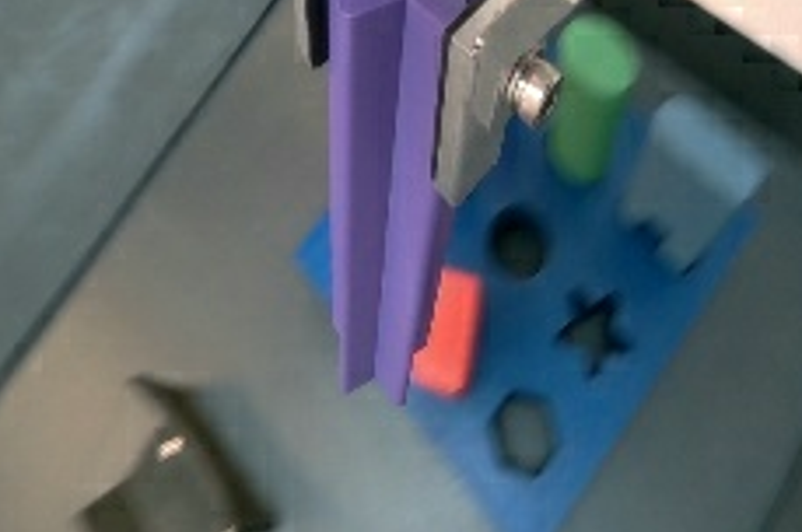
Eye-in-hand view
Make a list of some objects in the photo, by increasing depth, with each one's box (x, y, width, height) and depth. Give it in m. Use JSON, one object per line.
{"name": "light blue block", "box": [620, 94, 150, 179], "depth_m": 0.278}
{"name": "green cylinder", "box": [546, 14, 95, 172], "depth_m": 0.299}
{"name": "red block", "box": [410, 270, 73, 129], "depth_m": 0.328}

